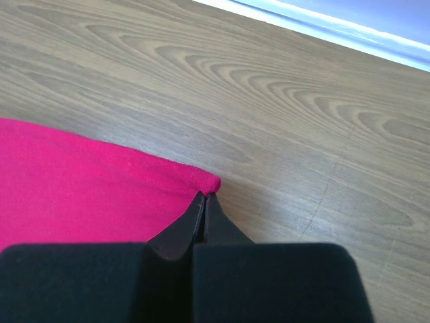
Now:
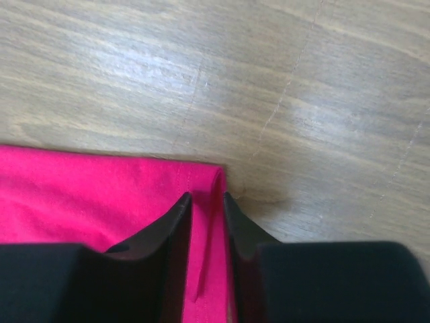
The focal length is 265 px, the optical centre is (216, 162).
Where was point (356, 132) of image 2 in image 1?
[358, 242]
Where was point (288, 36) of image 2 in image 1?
[317, 184]
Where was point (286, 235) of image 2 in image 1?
hidden
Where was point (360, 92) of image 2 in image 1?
[358, 218]
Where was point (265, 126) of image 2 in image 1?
[302, 234]
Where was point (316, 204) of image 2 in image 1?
hidden
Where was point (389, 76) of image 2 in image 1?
[373, 211]
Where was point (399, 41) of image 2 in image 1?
[376, 193]
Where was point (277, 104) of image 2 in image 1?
[311, 221]
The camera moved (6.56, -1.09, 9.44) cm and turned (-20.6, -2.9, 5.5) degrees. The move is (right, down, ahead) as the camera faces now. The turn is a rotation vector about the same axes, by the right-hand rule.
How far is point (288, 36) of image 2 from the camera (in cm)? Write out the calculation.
Same point in image 1: (317, 184)
Lens distortion: small
With the camera's turn undone = (317, 184) rotated by (20.6, 2.9, -5.5) degrees = (335, 75)
Shift in x = 335 - 288 = 47 px
Pixels from centre = 335 - 216 = 119 px
Depth = (focal length · move right - pixels from centre · move ahead) / shift = (265 · 6.56 - 119 · 9.44) / 47 = (1738.4 - 1123.36) / 47 = 615.04 / 47 = 13.1 cm
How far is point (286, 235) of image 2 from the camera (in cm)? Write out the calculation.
Same point in image 1: hidden, so can't triangulate
Depth by eye ≈ 16.0 cm
